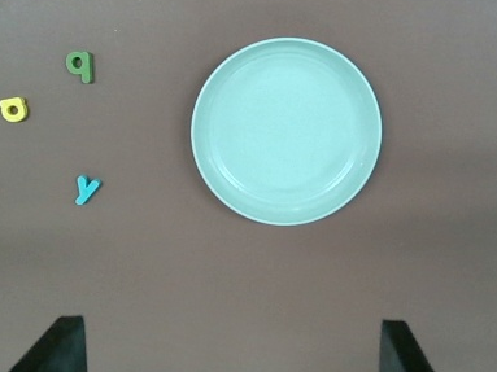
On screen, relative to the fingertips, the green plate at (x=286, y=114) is higher.
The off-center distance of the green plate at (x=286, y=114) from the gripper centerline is 1.2 inches to the right.
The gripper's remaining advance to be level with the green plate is 15.2 inches.
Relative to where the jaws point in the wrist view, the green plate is 2.0 inches up.
